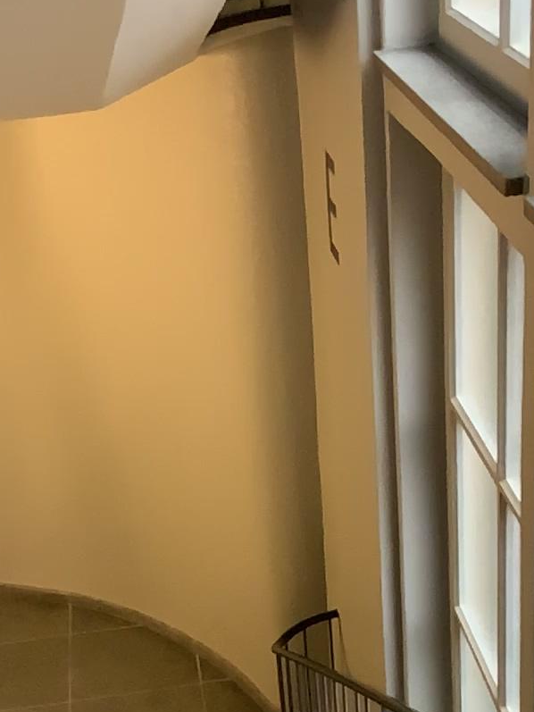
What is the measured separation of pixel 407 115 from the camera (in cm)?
428

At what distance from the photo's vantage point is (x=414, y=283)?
4.78 m

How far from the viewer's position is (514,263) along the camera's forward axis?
317 centimetres

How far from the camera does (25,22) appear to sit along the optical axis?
4.07 metres

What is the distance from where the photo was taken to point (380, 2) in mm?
4548

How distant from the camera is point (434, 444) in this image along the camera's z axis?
4.75 m
